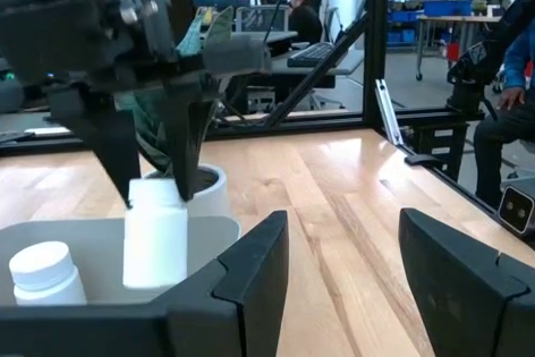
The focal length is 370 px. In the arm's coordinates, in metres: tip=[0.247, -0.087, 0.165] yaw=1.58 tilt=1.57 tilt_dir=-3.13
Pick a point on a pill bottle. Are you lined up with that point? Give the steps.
Pill bottle: at (44, 271)
Spot straight below the gripper: below the image
Gap right in the image ≈ -0.193 m
Gap up in the image ≈ 0.113 m
Image right, in the arm's axes = (cos(yaw), sin(yaw)) = (cos(1.58), sin(1.58)) = (-0.009, 1.000)
Image up, in the arm's axes = (-sin(yaw), cos(yaw)) = (-1.000, -0.009)
Move = gap right × image right + gap up × image up = -0.193 × (-0.009, 1.000) + 0.113 × (-1.000, -0.009) = (-0.111, -0.194) m
New position = tip + move = (0.247, -0.087) + (-0.111, -0.194) = (0.136, -0.281) m
Distance to move = √((-0.111)² + (-0.194)²) = 0.224 m
Lined up (within 0.02 m)? 0.224 ≥ 0.02, so no
